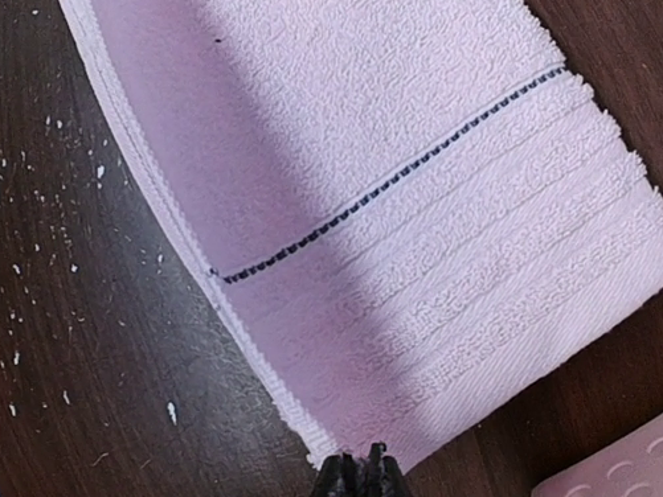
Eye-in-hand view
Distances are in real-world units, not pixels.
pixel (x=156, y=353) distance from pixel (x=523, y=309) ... 137 mm
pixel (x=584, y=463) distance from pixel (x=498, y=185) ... 99 mm
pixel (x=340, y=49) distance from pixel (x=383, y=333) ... 98 mm
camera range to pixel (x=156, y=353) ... 167 mm
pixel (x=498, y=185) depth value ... 134 mm
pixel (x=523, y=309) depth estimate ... 132 mm
